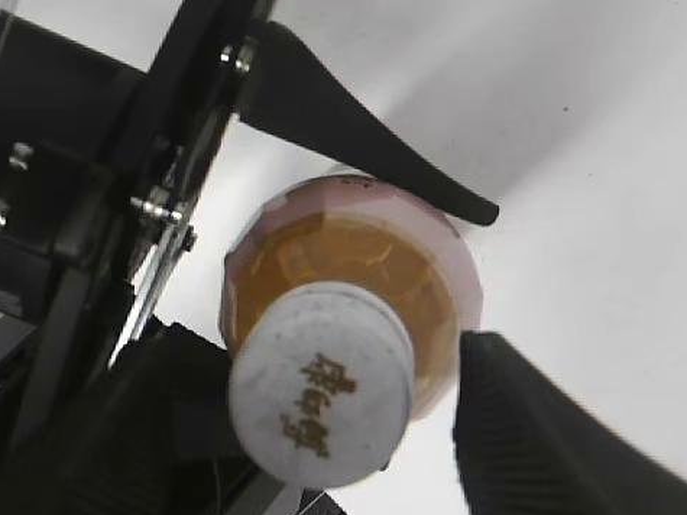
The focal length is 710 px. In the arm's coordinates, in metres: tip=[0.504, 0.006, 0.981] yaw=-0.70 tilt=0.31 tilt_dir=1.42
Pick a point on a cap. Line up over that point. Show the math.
Cap: at (320, 404)
Going straight down, the gripper lands at: (316, 388)
Offset right in the picture ≈ 0.002 m
Offset up in the picture ≈ 0.001 m
Picture right, in the arm's axes = (cos(yaw), sin(yaw)) = (cos(-0.70), sin(-0.70)) = (0.765, -0.644)
Picture up, in the arm's axes = (-sin(yaw), cos(yaw)) = (0.644, 0.765)
Move = offset right · picture right + offset up · picture up = 0.002 · (0.765, -0.644) + 0.001 · (0.644, 0.765) = (0.002, -0.001) m
Goal = tip + move = (0.504, 0.006) + (0.002, -0.001) = (0.506, 0.005) m
Distance to move = √(0.002² + (-0.001)²) = 0.002 m
Lined up to begin with (within 0.02 m)? 0.002 < 0.02, so yes
